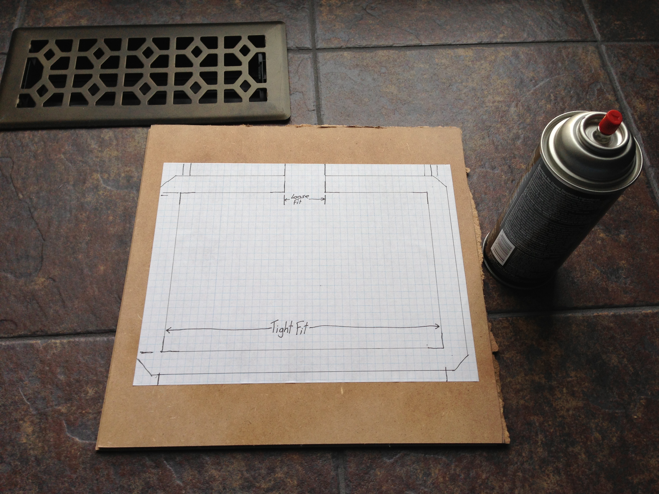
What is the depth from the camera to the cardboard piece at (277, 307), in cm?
56.1
